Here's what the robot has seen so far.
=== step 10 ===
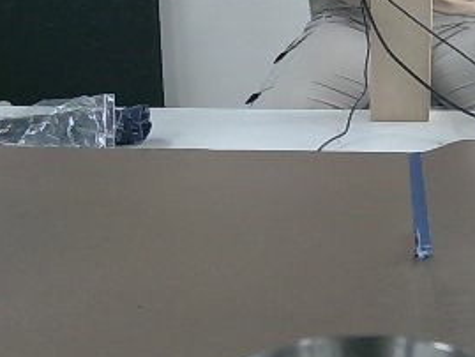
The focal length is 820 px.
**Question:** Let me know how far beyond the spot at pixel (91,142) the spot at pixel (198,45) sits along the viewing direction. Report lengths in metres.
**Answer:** 1.55m

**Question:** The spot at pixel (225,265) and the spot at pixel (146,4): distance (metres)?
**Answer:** 2.15m

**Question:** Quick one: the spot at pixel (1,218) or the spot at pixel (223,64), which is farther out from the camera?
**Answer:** the spot at pixel (223,64)

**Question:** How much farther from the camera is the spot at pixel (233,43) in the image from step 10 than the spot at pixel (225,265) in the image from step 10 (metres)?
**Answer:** 2.11m

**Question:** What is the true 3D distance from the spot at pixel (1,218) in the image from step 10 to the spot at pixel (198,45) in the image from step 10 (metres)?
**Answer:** 2.08m

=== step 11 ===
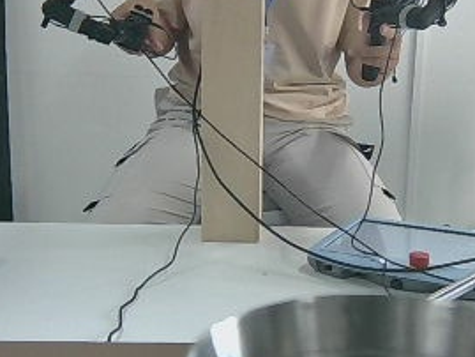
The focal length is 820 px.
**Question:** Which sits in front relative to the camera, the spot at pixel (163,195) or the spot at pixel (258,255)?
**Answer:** the spot at pixel (258,255)

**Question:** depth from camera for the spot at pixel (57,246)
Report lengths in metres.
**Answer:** 1.30m

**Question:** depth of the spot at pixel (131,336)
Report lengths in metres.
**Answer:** 0.98m

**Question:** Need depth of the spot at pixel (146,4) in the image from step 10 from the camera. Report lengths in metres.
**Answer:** 2.52m

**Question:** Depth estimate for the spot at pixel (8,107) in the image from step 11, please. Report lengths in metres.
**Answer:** 2.52m

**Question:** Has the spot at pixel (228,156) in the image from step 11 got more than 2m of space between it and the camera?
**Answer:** nope

